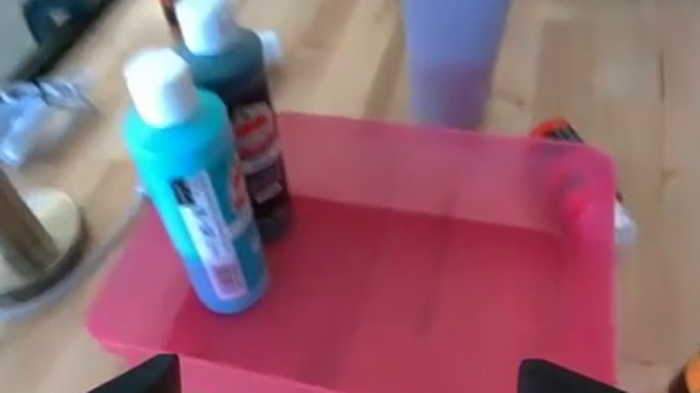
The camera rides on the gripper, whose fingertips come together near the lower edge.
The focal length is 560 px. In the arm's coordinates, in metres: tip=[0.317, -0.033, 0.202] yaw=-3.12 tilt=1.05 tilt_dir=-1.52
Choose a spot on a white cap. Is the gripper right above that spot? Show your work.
White cap: at (158, 71)
Going straight down, the gripper lands: below the picture
Offset right in the picture: about -0.070 m
Offset up in the picture: about 0.165 m
Picture right, in the arm's axes = (cos(yaw), sin(yaw)) = (cos(-3.12), sin(-3.12)) = (-1.000, -0.022)
Picture up, in the arm's axes = (-sin(yaw), cos(yaw)) = (0.022, -1.000)
Move = offset right * picture right + offset up * picture up = -0.070 * (-1.000, -0.022) + 0.165 * (0.022, -1.000) = (0.074, -0.163) m
Goal = tip + move = (0.317, -0.033) + (0.074, -0.163) = (0.391, -0.196) m
Distance to move = sqrt(0.074^2 + (-0.163)^2) = 0.179 m
Lined up (within 0.02 m)? 0.179 >= 0.02, so no
